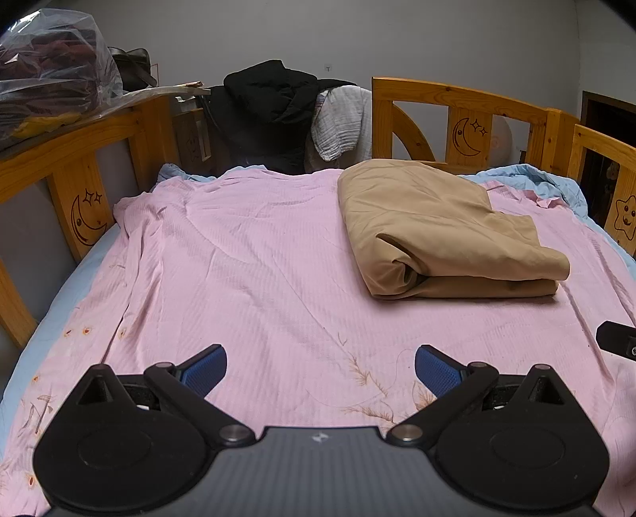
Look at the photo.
point [359, 395] camera distance - 20.1 cm
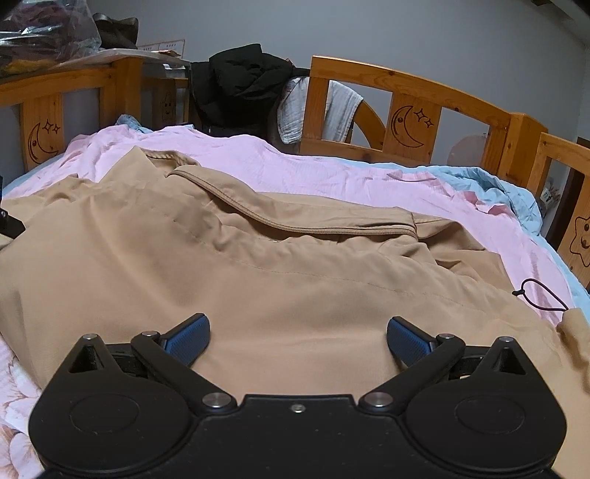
point [469, 133] camera distance - 171.1 cm
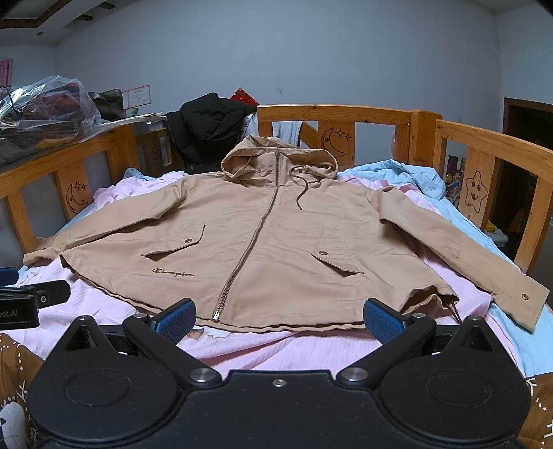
point [155, 73] camera distance - 188.9 cm
